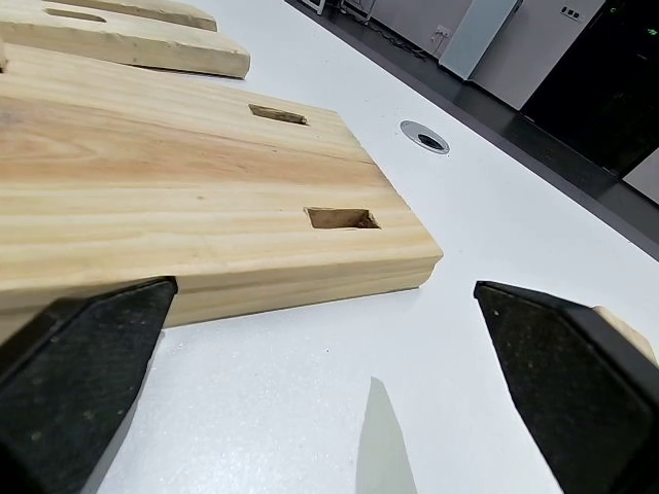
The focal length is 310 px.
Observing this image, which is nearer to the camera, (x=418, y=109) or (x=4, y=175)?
(x=4, y=175)

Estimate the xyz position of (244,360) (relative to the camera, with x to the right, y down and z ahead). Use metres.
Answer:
(-0.029, 0.033, 0.107)

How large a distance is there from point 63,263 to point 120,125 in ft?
0.256

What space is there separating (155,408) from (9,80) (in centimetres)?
14.6

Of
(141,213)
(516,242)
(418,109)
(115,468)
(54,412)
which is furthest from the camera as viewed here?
(418,109)

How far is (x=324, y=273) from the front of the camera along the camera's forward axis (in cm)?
11.9

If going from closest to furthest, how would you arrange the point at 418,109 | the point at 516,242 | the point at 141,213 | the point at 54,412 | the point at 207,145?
the point at 54,412 < the point at 141,213 < the point at 207,145 < the point at 516,242 < the point at 418,109

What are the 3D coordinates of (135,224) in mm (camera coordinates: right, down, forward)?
(-59, -12, 96)

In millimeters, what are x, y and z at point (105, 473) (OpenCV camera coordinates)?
(-54, 51, 75)

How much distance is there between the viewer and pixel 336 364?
0.118 meters

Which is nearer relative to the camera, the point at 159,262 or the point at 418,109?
the point at 159,262

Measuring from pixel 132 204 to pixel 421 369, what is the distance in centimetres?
12.4

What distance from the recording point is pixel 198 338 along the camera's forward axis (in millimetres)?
106

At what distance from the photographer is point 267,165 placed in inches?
5.73

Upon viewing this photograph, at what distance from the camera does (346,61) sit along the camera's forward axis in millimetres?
387

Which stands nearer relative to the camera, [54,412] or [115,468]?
[54,412]

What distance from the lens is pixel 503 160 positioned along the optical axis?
0.360m

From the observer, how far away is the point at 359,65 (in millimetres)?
399

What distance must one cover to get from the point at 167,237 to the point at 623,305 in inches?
12.33

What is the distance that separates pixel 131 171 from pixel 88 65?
8.6 centimetres

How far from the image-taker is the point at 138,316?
0.077 metres

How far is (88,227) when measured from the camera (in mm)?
89

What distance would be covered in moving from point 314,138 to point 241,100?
4.6 centimetres
